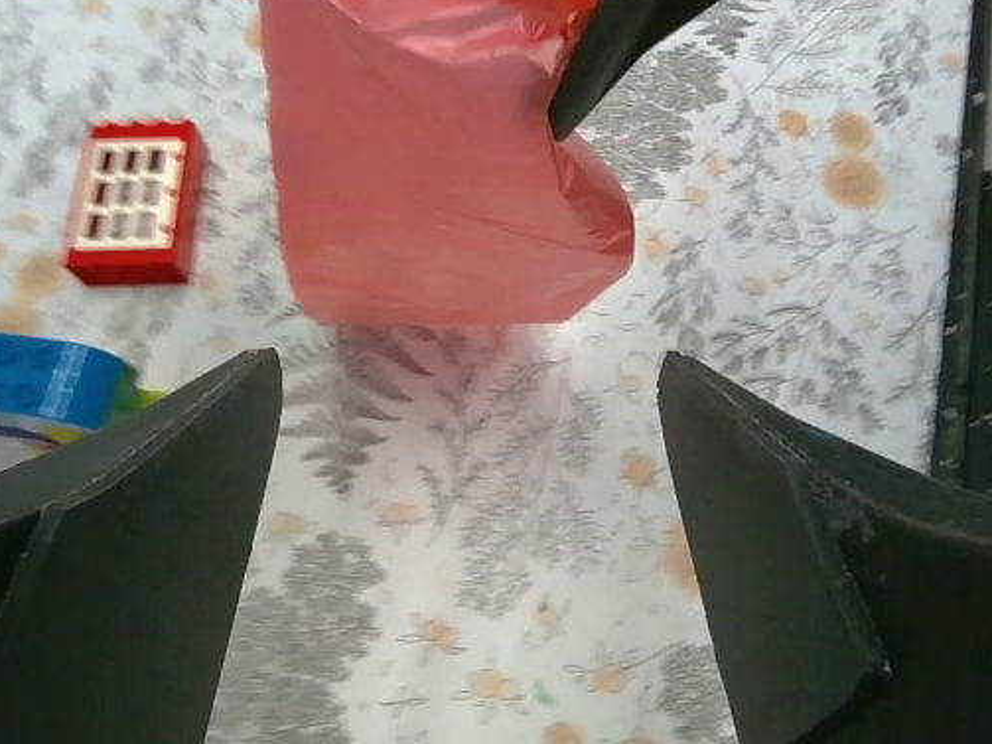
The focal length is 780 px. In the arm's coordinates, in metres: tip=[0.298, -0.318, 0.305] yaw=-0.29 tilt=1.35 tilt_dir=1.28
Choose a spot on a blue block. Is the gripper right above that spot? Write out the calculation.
Blue block: pixel (50, 385)
Where the gripper would land: (467, 559)
Error right in the image ≈ -0.167 m
Error up in the image ≈ 0.047 m
Image right, in the arm's axes = (cos(yaw), sin(yaw)) = (cos(-0.29), sin(-0.29)) = (0.958, -0.286)
Image up, in the arm's axes = (-sin(yaw), cos(yaw)) = (0.286, 0.958)
Move = error right × image right + error up × image up = -0.167 × (0.958, -0.286) + 0.047 × (0.286, 0.958) = (-0.147, 0.093) m
New position = tip + move = (0.298, -0.318) + (-0.147, 0.093) = (0.151, -0.225) m
Distance to move = √((-0.147)² + 0.093²) = 0.174 m
Lined up (within 0.02 m)? 0.174 ≥ 0.02, so no
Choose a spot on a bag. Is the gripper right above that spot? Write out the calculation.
Bag: pixel (415, 172)
Where the gripper would land: (467, 559)
Error right in the image ≈ -0.014 m
Error up in the image ≈ 0.053 m
Image right, in the arm's axes = (cos(yaw), sin(yaw)) = (cos(-0.29), sin(-0.29)) = (0.958, -0.286)
Image up, in the arm's axes = (-sin(yaw), cos(yaw)) = (0.286, 0.958)
Move = error right × image right + error up × image up = -0.014 × (0.958, -0.286) + 0.053 × (0.286, 0.958) = (0.002, 0.055) m
New position = tip + move = (0.298, -0.318) + (0.002, 0.055) = (0.300, -0.263) m
Distance to move = √(0.002² + 0.055²) = 0.055 m
Lined up (within 0.02 m)? 0.055 ≥ 0.02, so no
